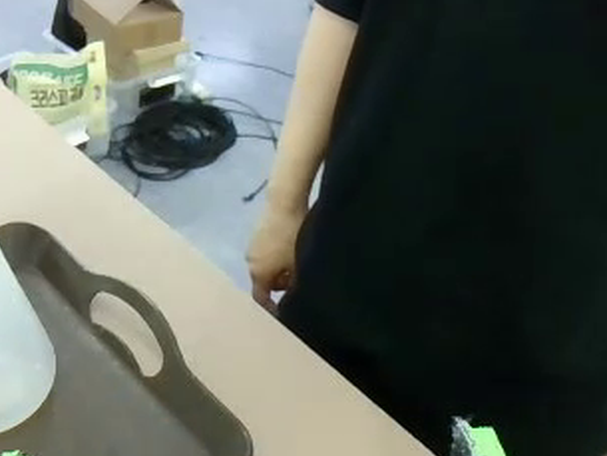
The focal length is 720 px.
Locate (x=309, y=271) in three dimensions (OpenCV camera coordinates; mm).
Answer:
(5, 37, 609)

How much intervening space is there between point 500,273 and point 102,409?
0.278 meters

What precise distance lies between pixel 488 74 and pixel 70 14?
1.958m

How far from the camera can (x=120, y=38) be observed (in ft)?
6.510

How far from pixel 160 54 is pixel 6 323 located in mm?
1803

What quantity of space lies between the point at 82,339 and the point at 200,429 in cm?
11.3

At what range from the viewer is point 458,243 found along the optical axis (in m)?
0.485

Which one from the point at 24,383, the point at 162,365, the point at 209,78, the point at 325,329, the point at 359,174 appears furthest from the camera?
the point at 209,78

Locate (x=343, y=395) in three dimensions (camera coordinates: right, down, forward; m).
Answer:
(0.029, 0.117, 0.500)

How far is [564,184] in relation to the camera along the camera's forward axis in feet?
1.387

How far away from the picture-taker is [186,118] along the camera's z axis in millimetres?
2152

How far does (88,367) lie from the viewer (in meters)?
0.475

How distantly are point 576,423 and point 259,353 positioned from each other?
239mm

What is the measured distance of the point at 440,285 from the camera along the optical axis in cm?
50.6

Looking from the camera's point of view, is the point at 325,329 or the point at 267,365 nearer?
the point at 267,365

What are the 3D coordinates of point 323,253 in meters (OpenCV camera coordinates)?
(0.016, 0.021, 0.585)

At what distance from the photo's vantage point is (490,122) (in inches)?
17.40

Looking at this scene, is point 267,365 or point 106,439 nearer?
point 106,439

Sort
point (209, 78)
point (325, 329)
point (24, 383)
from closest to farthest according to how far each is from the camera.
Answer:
point (24, 383) → point (325, 329) → point (209, 78)

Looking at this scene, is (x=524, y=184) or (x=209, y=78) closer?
(x=524, y=184)

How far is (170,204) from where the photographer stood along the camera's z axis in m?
1.941

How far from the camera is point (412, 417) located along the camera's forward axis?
56.4 cm

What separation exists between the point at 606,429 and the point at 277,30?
259.1 cm
